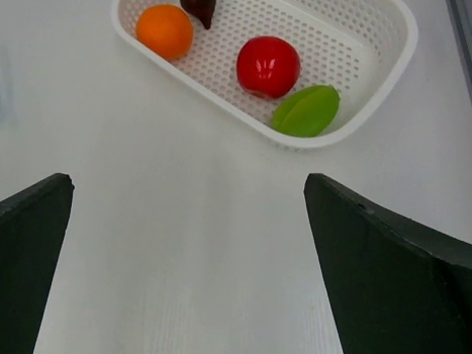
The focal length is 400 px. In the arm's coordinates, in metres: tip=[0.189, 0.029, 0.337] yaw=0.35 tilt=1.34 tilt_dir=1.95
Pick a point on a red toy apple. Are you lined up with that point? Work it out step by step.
Red toy apple: at (268, 67)
Going straight down, the gripper lands at: (229, 275)
Offset right in the picture ~ 0.058 m
Offset up in the picture ~ 0.223 m
Picture right, in the arm's axes = (cos(yaw), sin(yaw)) = (cos(0.35), sin(0.35)) = (0.939, 0.343)
Picture up, in the arm's axes = (-sin(yaw), cos(yaw)) = (-0.343, 0.939)
Move = offset right * picture right + offset up * picture up = 0.058 * (0.939, 0.343) + 0.223 * (-0.343, 0.939) = (-0.022, 0.229) m
Target = tip + move = (0.189, 0.029) + (-0.022, 0.229) = (0.167, 0.258) m
Distance to move = sqrt((-0.022)**2 + 0.229**2) = 0.230 m
Lined up (within 0.02 m)? 0.230 >= 0.02, so no
